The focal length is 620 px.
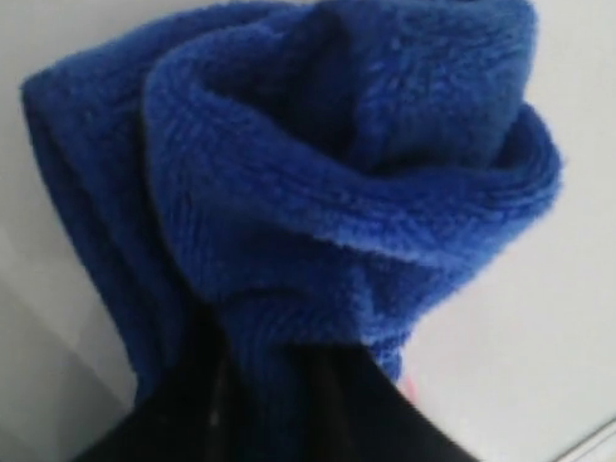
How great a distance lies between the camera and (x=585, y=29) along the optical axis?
0.150 meters

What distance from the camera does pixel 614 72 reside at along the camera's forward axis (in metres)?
0.158

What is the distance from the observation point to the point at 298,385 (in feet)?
0.306

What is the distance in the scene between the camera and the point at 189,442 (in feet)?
0.240

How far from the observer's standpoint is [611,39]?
153mm

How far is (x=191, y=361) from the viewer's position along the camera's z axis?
0.092 m

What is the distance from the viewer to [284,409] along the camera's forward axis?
93mm

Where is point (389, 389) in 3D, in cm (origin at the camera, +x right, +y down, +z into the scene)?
(1.1, 2.1, 8.8)

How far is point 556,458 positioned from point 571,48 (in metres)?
0.134

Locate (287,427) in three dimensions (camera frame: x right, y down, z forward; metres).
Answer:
(-0.003, 0.028, 0.094)

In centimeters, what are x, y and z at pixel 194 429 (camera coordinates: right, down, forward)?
(-1.4, 2.3, 7.6)

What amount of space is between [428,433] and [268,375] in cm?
2.4

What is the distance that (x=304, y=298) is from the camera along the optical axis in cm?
9.3

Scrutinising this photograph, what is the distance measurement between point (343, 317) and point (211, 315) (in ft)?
0.079

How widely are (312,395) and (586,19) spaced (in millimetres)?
114

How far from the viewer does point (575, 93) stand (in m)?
0.158

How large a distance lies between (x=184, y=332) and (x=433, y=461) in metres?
0.048
